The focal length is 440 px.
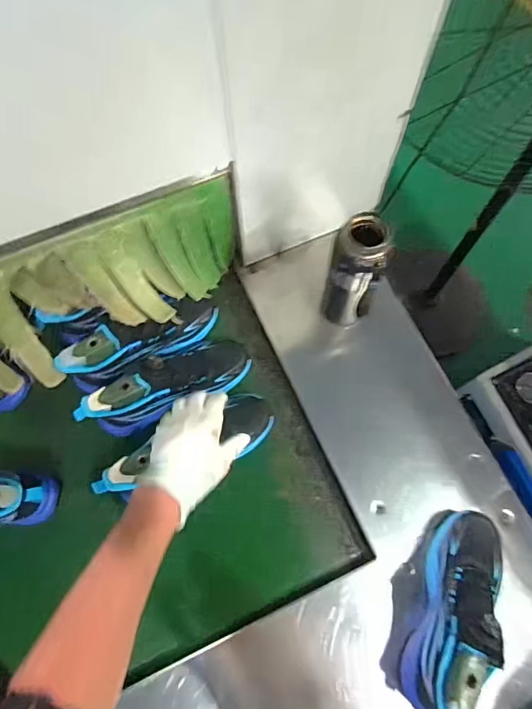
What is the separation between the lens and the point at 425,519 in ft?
2.25

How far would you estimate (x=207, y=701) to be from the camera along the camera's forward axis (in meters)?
0.61

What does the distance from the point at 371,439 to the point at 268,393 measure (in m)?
0.19

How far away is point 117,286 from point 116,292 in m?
0.01

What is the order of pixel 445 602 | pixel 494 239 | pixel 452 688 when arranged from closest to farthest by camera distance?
1. pixel 452 688
2. pixel 445 602
3. pixel 494 239

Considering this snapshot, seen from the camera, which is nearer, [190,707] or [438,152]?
[190,707]

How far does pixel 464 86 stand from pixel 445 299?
0.73 metres

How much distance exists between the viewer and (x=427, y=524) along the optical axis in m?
0.68

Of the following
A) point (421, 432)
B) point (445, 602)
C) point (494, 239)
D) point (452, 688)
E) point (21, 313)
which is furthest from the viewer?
point (494, 239)

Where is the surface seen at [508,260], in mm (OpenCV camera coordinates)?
(655, -254, 1203)

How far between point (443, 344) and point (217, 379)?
1011 mm

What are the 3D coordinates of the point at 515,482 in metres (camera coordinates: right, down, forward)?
(0.468, 0.240, 0.835)

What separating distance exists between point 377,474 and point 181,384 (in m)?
0.35

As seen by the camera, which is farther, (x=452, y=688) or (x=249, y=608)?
(x=249, y=608)

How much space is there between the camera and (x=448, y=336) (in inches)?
57.42

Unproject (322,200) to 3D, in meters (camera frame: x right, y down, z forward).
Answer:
(0.099, -0.267, 0.771)

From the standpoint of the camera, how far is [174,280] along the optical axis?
0.74 metres

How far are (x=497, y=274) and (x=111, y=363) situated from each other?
1071 millimetres

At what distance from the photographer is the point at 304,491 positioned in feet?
2.33

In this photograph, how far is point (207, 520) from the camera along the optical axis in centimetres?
69.0

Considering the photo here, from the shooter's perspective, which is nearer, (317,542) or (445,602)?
(445,602)

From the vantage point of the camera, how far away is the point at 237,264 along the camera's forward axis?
81.9 cm

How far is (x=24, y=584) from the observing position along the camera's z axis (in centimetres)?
67.7
